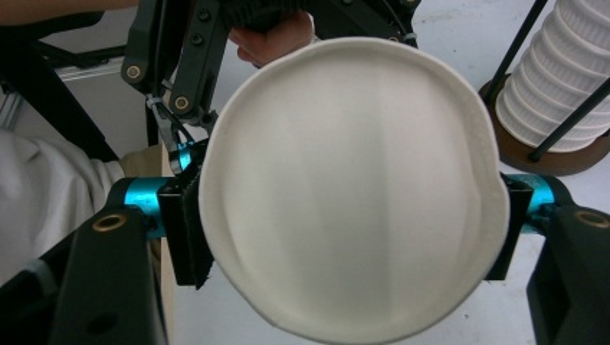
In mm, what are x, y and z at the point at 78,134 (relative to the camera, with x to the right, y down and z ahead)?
(-365, -61, 500)

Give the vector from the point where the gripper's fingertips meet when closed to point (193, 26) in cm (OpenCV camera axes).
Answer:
(-5.2, -6.3, 0.8)

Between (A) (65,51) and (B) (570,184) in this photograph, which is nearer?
(B) (570,184)

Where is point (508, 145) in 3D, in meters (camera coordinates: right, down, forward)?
(0.166, -0.021, 0.254)

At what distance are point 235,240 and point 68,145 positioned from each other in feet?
1.493

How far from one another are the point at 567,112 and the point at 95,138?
2.009ft

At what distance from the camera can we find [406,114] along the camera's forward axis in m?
0.071

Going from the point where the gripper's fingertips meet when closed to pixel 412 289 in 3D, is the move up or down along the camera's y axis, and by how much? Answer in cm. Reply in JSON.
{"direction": "down", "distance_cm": 2.2}

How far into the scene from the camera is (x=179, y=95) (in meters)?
0.120

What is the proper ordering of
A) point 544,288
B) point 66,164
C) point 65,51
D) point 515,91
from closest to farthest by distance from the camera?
point 544,288 → point 515,91 → point 66,164 → point 65,51

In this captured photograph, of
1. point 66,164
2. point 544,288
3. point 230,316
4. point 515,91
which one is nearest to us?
point 544,288

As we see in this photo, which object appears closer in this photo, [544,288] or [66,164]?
[544,288]

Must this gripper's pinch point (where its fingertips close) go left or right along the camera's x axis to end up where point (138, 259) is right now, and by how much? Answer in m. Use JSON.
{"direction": "left", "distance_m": 0.040}

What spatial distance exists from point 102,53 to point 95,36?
19.0 centimetres

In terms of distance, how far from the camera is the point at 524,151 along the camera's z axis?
0.249m

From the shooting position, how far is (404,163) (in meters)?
0.073

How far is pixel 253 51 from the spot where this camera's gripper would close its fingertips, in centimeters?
11.0

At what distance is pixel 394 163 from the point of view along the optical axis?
0.240 feet

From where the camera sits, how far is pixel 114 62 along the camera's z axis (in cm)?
137.0

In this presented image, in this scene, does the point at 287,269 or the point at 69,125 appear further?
the point at 69,125

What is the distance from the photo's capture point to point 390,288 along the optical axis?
0.247ft

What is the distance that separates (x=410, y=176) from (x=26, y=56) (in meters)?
0.519

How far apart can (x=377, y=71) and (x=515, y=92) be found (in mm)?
227

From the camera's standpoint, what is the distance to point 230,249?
78 millimetres

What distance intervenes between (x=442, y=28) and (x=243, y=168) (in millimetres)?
361

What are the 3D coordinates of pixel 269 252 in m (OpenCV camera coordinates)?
(-0.009, 0.020, 0.077)

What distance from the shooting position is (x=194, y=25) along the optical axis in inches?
4.77
